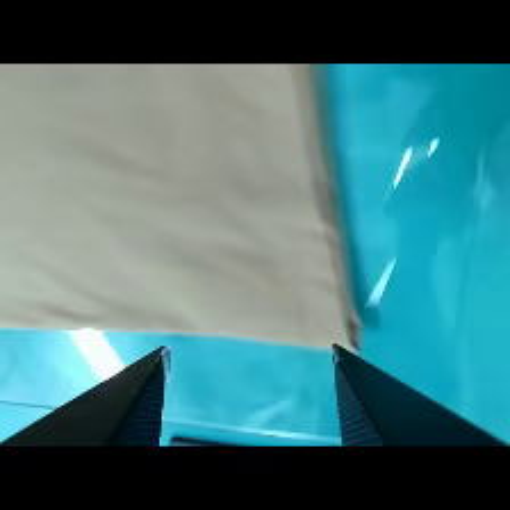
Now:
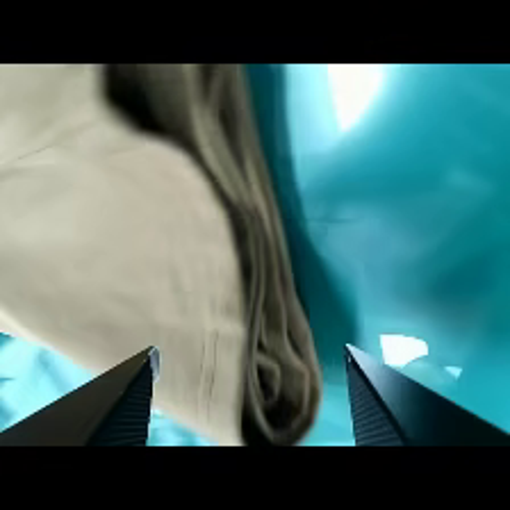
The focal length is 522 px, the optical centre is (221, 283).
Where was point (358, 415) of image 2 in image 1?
on the gripper
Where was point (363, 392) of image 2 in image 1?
on the gripper
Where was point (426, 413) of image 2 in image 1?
on the gripper
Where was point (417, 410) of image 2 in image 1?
on the gripper
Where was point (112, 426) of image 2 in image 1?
on the gripper
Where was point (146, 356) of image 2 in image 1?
on the gripper
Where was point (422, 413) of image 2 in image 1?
on the gripper
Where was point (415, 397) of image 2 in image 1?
on the gripper
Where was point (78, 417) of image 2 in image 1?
on the gripper
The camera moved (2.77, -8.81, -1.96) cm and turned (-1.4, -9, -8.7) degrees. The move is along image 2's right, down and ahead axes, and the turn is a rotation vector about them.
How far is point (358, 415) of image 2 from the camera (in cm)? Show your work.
Same point in image 1: it moves with the camera, so can't triangulate
Depth ≈ 16.1 cm
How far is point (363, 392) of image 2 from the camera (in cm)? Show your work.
Same point in image 1: it moves with the camera, so can't triangulate
Depth ≈ 15.5 cm
